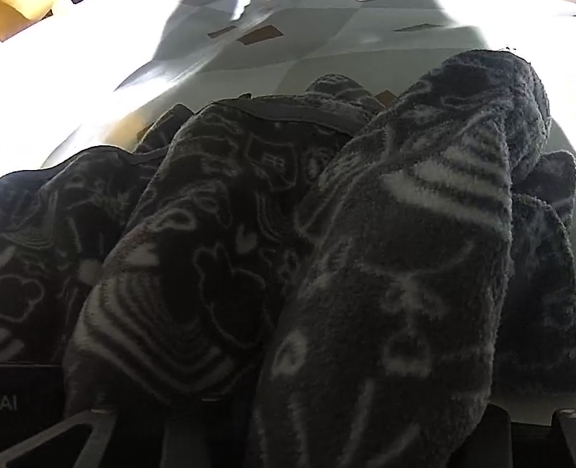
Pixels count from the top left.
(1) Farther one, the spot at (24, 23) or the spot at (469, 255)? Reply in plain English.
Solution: The spot at (24, 23) is more distant.
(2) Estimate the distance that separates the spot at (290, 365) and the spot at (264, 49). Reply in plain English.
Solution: Around 388 millimetres, point to point.
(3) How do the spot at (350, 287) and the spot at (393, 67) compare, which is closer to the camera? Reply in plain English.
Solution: The spot at (350, 287).
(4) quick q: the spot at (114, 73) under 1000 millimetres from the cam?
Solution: Yes
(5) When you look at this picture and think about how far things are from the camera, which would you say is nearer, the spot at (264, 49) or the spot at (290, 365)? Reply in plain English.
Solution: The spot at (290, 365), I think.
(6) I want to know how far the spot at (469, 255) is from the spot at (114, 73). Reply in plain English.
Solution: About 608 millimetres.
